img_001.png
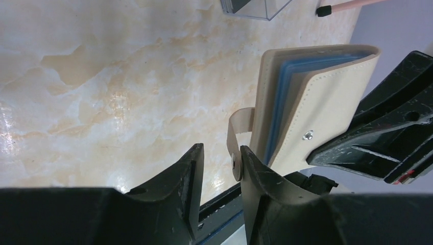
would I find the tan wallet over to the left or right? Right.
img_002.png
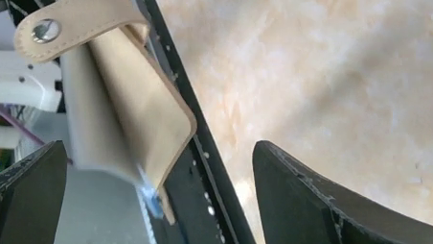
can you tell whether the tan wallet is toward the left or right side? Left.
